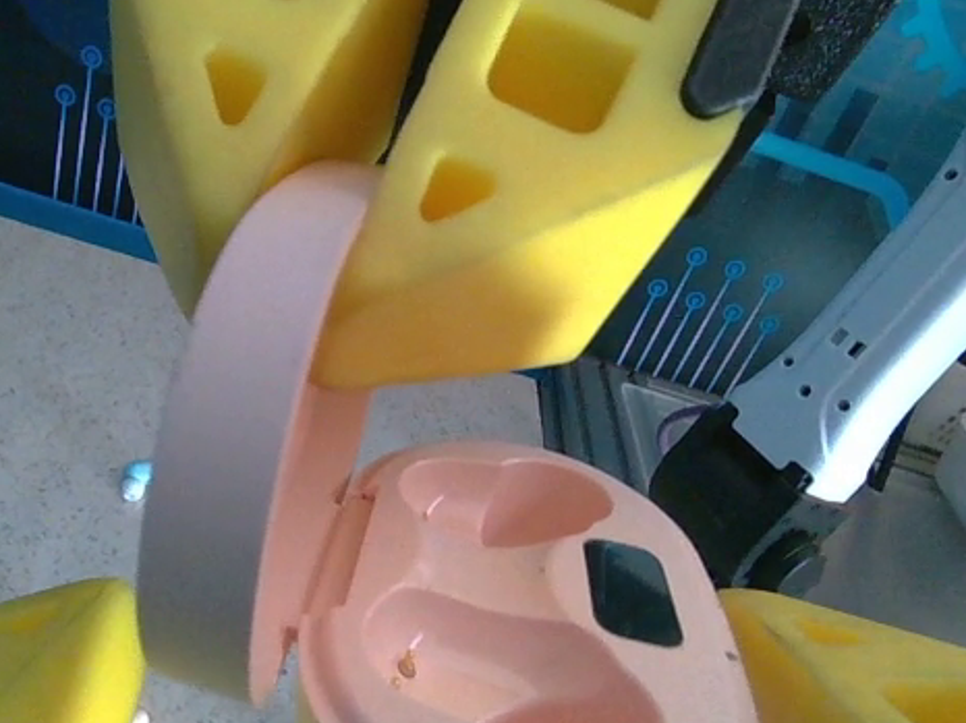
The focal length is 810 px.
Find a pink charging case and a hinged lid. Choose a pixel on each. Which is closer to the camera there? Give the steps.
Pink charging case: at (473, 699), depth ≈ 6.8 cm
Hinged lid: at (256, 444), depth ≈ 4.6 cm
Compare the depths: 4.6 < 6.8
Closer to the camera: hinged lid
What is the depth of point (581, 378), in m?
0.713
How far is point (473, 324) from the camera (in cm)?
6.8
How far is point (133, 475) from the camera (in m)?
0.451
